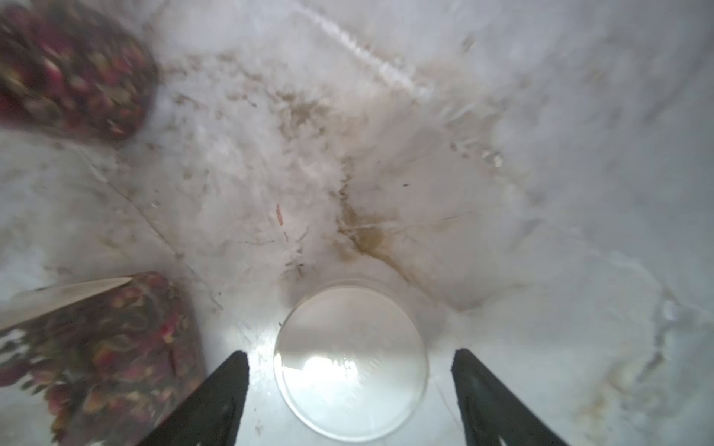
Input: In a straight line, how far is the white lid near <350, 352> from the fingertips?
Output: about 0.8 cm
